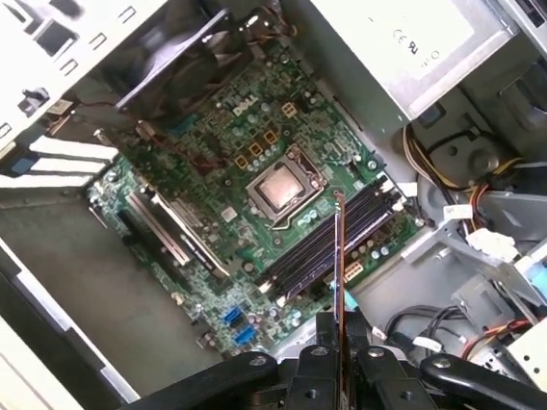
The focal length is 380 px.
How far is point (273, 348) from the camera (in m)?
0.386
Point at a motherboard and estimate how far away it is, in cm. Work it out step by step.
Location: (221, 201)
Edge pixels: (153, 271), (344, 120)
Size in the image = √((344 − 153)² + (271 − 120)²) = 243 px
True size ≈ 24.1 cm
Depth = focal length × true size ÷ size in the image = 380 × 24.1 ÷ 243 = 37.7 cm
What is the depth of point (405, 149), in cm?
35.7
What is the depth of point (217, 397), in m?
0.095
